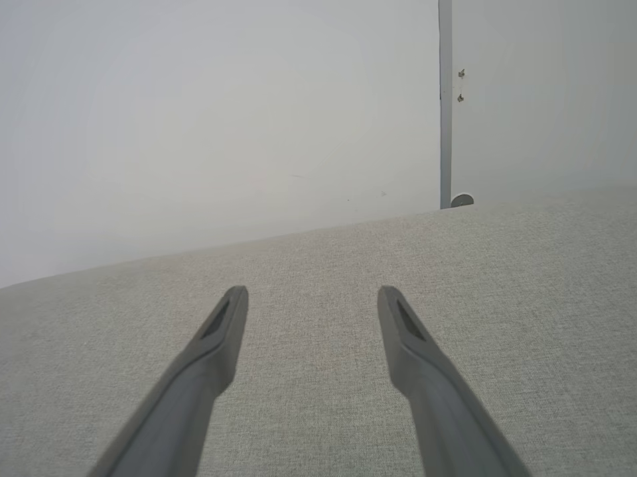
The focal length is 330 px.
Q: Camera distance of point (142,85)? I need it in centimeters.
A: In camera coordinates, point (142,85) has a depth of 54.0 centimeters.
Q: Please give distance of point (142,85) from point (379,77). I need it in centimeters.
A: The straight-line distance between point (142,85) and point (379,77) is 38.2 centimeters.
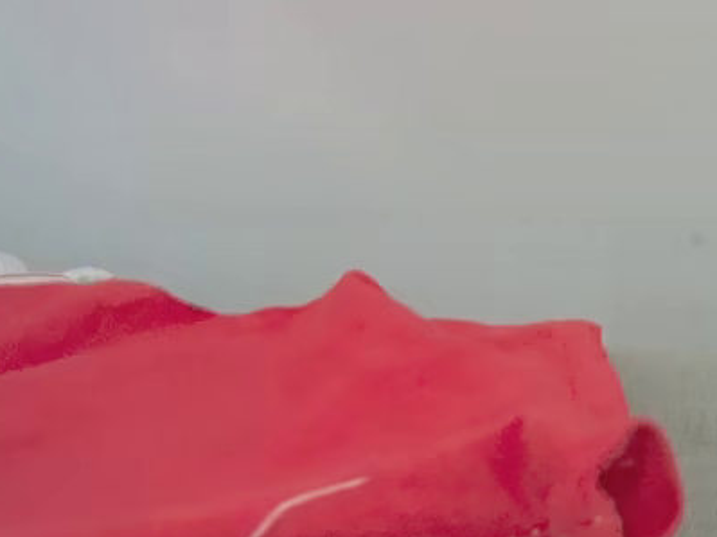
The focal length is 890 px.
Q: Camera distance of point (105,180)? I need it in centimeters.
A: In camera coordinates, point (105,180) has a depth of 60.6 centimeters.
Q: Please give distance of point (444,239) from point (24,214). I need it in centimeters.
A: The straight-line distance between point (444,239) and point (24,214) is 26.3 centimeters.
